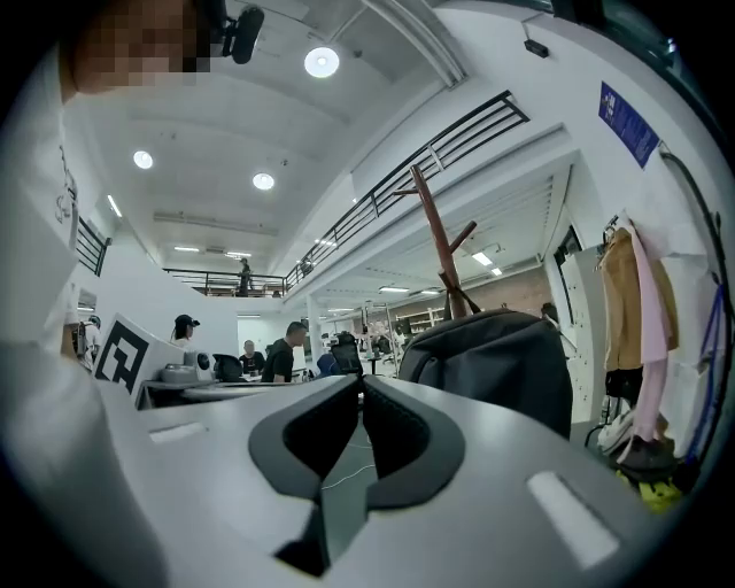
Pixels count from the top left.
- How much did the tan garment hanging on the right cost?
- Can't tell from the photo.
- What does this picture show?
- A fisheye view past a gripper's black jaws into a white, high-ceilinged workspace with people, an upper railing, a wooden coat stand and clothes hanging on the right.
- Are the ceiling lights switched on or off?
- Switched on.
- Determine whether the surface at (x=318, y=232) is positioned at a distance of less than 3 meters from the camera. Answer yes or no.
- no
